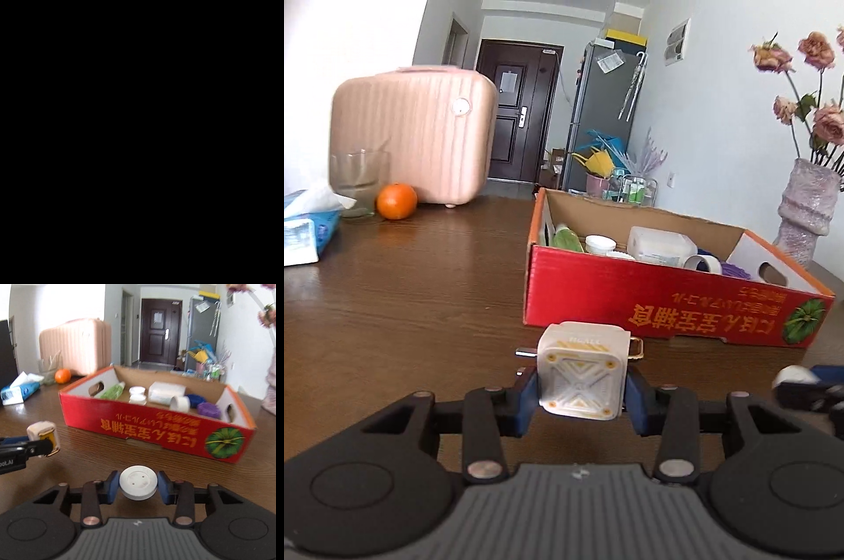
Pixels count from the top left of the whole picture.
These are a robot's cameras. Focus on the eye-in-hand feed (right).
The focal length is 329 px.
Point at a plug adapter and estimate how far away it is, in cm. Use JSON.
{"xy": [580, 373], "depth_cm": 13.6}
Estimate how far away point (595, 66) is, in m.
2.452
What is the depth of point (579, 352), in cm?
13.5
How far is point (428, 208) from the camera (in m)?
0.496
